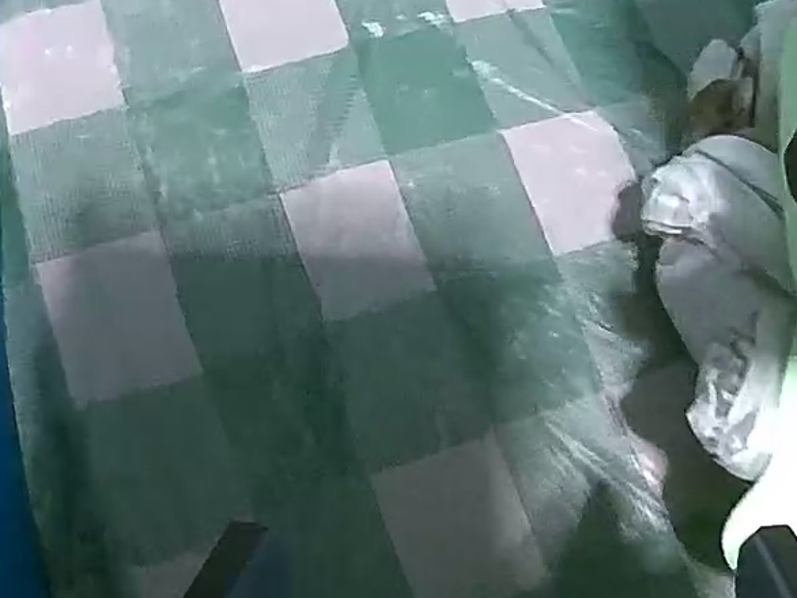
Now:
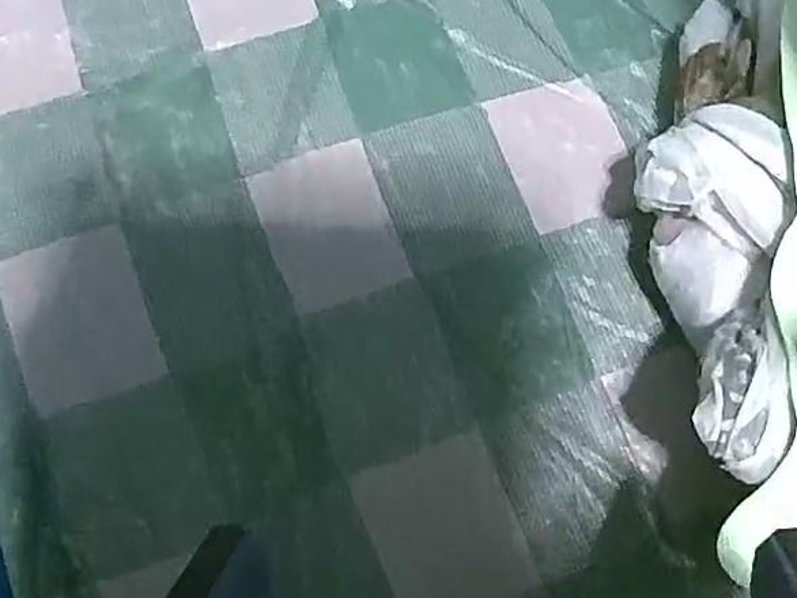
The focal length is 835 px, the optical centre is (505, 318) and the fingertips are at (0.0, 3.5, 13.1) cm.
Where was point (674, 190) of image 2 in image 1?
[677, 214]
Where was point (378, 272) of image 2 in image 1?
[401, 283]
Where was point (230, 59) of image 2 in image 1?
[265, 80]
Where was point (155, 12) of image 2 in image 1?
[194, 34]
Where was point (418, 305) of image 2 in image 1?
[437, 314]
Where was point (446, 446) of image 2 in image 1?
[463, 449]
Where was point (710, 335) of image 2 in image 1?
[708, 345]
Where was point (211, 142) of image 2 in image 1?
[245, 158]
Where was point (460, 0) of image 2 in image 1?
[482, 32]
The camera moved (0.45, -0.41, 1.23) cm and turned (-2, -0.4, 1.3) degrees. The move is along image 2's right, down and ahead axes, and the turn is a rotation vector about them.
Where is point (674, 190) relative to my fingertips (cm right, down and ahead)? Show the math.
Same point in image 1: (677, 214)
Lens distortion: small
Corrected for the turn = (677, 214) rotated by (2, 0.4, -1.3) degrees = (681, 180)
Disparity in y = 180 - 190 = -10 px
Pixels from centre = 180 - 318 = -138 px
Depth = (focal length * move down - pixels from centre * move ahead) / disparity = (835 * (-0.41) - (-138) * 1.23) / (-10) = (-342.35 - (-169.74)) / (-10) = -172.61 / (-10) = 17.3 cm
Right of the camera = (x - centre x) * depth / focal length = (674 - 505) * 17.3 / 835 = 3.5 cm
Down from the camera = (y - centre y) * depth / focal length = (190 - 318) * 17.3 / 835 = -2.7 cm
Offset = (right, down, depth) - fingertips = (3.5, -2.7, 17.3) - (0.0, 3.5, 13.1) = (3.5, -6.2, 4.2) cm
Would closing now pinch that exact spot? no
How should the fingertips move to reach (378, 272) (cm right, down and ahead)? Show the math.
Same point in image 1: (401, 283)
Lens distortion: small
Corrected for the turn = (401, 283) rotated by (2, 0.4, -1.3) degrees = (406, 256)
Disparity in x = 406 - 378 = 28 px
Pixels from centre = 406 - 505 = -99 px
Depth = (focal length * move right - pixels from centre * move ahead) / disparity = (835 * 0.45 - (-99) * 1.23) / 28 = (375.75 - (-121.77)) / 28 = 497.52 / 28 = 17.8 cm
Right of the camera = (x - centre x) * depth / focal length = (378 - 505) * 17.8 / 835 = -2.7 cm
Down from the camera = (y - centre y) * depth / focal length = (272 - 318) * 17.8 / 835 = -1.0 cm
Offset = (right, down, depth) - fingertips = (-2.7, -1.0, 17.8) - (0.0, 3.5, 13.1) = (-2.7, -4.5, 4.7) cm
Would closing now pinch that exact spot? no
